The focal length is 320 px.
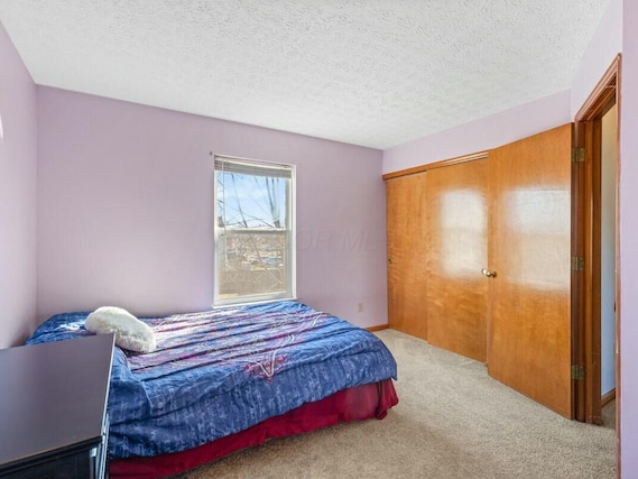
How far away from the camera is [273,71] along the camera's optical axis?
2169mm

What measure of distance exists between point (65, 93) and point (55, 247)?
119 centimetres

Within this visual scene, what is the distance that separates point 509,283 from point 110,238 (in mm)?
3283

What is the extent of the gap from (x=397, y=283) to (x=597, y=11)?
10.00ft

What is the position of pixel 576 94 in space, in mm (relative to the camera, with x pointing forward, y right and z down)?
(2160, 1775, -995)

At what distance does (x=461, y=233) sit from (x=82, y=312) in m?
3.44

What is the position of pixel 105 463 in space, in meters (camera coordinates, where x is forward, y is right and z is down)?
(1.22, -0.80, 0.85)

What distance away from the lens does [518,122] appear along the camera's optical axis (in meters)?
2.73

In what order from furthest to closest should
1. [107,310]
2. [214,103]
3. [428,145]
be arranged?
[428,145] → [214,103] → [107,310]

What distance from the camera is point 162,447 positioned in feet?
4.92

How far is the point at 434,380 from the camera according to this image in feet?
8.80

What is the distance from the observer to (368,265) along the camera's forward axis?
408cm

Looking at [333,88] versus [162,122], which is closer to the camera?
[333,88]

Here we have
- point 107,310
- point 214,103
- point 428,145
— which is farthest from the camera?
point 428,145

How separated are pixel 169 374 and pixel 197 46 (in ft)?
6.11

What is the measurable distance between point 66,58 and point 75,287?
163 centimetres

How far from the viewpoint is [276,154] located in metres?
3.42

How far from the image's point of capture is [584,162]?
2.10 m

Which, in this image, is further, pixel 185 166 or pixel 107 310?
pixel 185 166

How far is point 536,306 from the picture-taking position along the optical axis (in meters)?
2.34

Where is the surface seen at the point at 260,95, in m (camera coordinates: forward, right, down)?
(2.57, -0.47, -1.15)

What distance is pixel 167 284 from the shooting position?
2871 millimetres

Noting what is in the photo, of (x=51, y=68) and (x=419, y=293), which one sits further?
(x=419, y=293)
